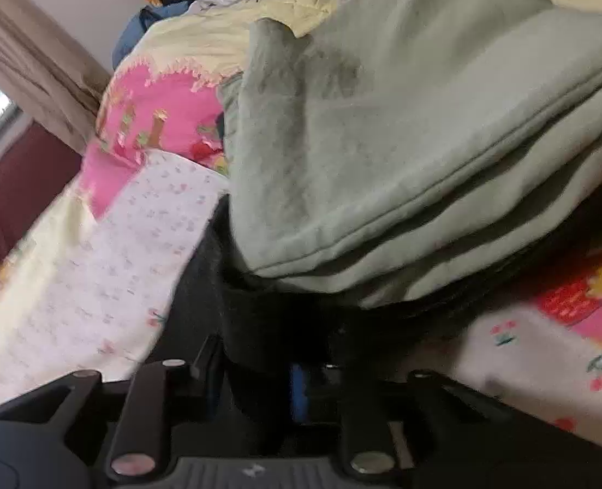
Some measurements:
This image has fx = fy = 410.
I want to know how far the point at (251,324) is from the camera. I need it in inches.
4.5 inches
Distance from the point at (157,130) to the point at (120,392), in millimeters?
530 millimeters
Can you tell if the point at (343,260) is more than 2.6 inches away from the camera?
yes
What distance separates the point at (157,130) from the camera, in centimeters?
54.4 centimeters
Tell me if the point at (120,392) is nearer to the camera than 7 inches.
yes
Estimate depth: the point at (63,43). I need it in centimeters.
174.1 centimeters
